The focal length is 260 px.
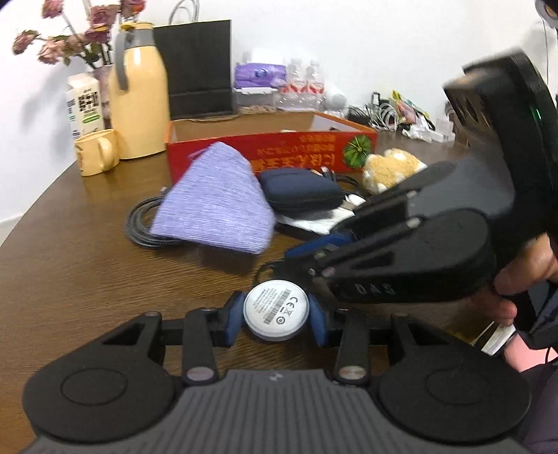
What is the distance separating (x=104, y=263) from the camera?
21.0cm

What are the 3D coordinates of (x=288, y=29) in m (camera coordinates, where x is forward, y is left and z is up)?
(0.643, -0.036, 0.650)

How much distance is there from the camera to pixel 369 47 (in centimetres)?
74.6

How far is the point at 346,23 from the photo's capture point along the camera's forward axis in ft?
2.206

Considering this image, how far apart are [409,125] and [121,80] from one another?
939 mm

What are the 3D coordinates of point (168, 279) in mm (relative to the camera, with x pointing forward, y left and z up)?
(198, 89, -37)

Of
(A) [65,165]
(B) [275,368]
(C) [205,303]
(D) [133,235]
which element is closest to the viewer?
(B) [275,368]

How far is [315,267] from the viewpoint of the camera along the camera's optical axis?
0.489ft

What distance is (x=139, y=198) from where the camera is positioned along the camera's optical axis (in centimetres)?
32.6

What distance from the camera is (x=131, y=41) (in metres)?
0.365

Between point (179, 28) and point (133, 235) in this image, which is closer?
point (133, 235)

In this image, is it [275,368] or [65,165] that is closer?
[275,368]

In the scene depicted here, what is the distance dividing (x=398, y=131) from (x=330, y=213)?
2.611 feet

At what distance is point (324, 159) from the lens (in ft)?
1.258

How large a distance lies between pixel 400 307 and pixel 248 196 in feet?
0.497

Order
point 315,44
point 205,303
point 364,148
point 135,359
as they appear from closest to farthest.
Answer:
point 135,359, point 205,303, point 364,148, point 315,44

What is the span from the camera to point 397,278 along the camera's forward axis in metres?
0.097

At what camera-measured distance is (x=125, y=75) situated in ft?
1.224

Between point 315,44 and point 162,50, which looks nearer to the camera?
point 162,50

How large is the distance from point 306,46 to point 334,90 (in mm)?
183

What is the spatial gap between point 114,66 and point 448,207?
0.551m

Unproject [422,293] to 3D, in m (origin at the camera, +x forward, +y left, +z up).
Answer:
(0.093, -0.059, -0.025)

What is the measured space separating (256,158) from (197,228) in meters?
0.191
